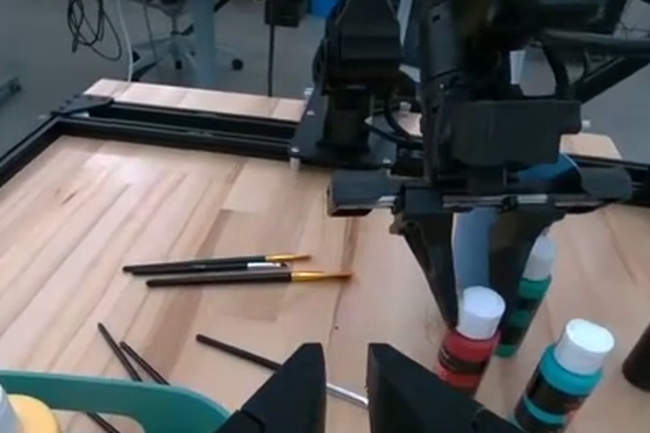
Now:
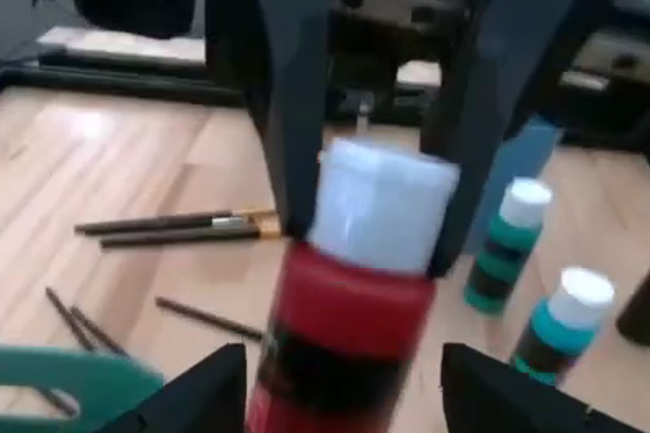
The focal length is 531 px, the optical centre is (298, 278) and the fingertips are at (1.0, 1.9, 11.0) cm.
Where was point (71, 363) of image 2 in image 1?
[138, 391]
